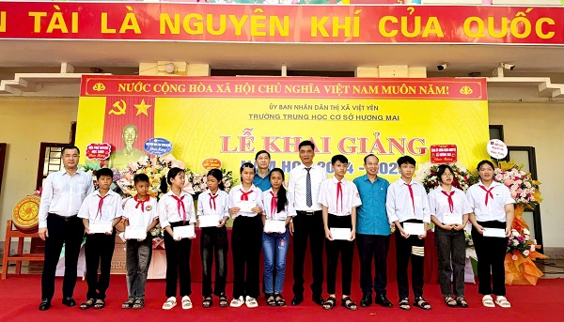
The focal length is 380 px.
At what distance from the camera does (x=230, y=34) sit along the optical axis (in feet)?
15.8

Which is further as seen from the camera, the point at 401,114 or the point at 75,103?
the point at 75,103

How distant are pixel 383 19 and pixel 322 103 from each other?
1326 mm

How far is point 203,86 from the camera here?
533cm

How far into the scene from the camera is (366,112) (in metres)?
5.29

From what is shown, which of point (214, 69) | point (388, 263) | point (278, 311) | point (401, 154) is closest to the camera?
point (278, 311)

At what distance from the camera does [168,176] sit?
326cm

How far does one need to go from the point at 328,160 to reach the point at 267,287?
2.36 meters

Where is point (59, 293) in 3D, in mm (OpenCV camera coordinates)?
(-2174, 1296, 3703)

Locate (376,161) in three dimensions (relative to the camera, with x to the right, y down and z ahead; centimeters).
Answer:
(82, 1, 328)

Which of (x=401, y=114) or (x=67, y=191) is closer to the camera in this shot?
(x=67, y=191)

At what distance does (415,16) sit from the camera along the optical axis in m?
4.82

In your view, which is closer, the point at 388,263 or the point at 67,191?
the point at 67,191

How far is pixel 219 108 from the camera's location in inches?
208

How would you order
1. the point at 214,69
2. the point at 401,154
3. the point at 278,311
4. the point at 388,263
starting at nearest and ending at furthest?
the point at 278,311 → the point at 388,263 → the point at 401,154 → the point at 214,69

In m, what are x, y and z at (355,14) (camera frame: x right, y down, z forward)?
(0.94, -1.87, 4.82)

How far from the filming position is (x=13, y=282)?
4.25 m

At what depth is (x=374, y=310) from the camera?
10.2ft

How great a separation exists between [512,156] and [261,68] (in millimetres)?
4411

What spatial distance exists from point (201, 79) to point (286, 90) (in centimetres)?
121

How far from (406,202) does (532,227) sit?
4381 millimetres

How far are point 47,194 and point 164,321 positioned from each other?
1.47 metres

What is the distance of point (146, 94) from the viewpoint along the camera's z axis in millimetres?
5305
